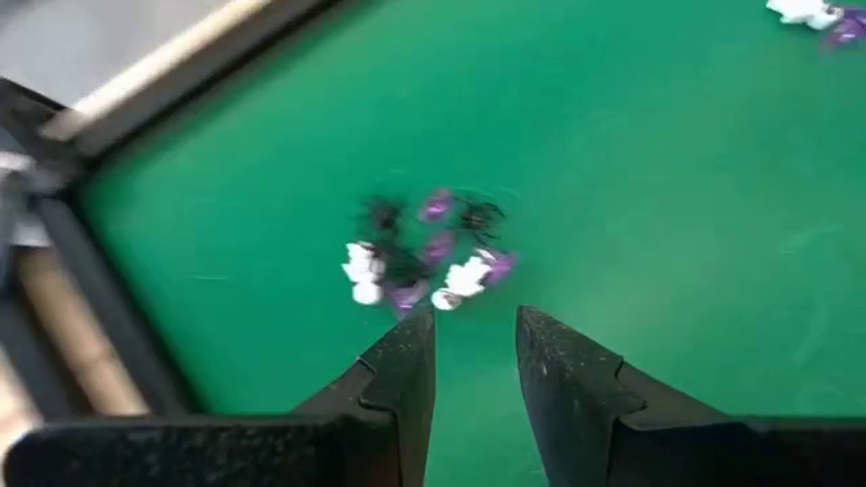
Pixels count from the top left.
Advance the TCP 28 centimeters along its approach direction: would it remain short of the small purple trinket @ (437, 207)? nope
Do we move right or left to line up with the black spider @ (479, 217)? right
Follow the gripper's pointing line: does it get within 4 centimeters of the small purple trinket @ (437, 207)? yep
